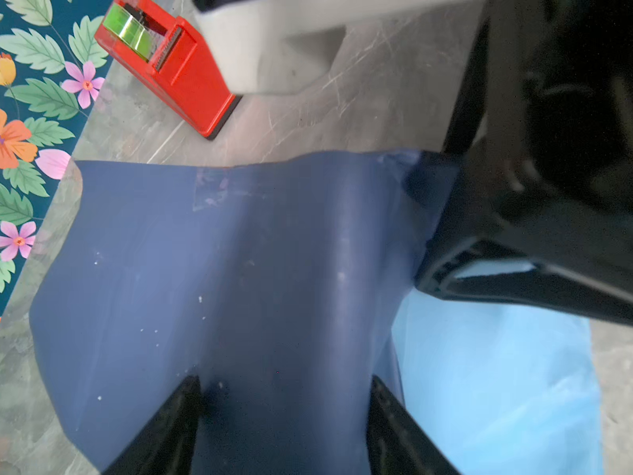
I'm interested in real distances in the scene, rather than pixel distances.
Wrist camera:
spatial distance the spot at pixel (220, 116) to the spot at pixel (151, 27)	91 mm
Euclidean distance the spot at pixel (91, 27) to the spot at pixel (150, 226)	450 mm
the spot at pixel (79, 384) camera depth	117 mm
estimated depth of the spot at pixel (151, 27)	213 mm
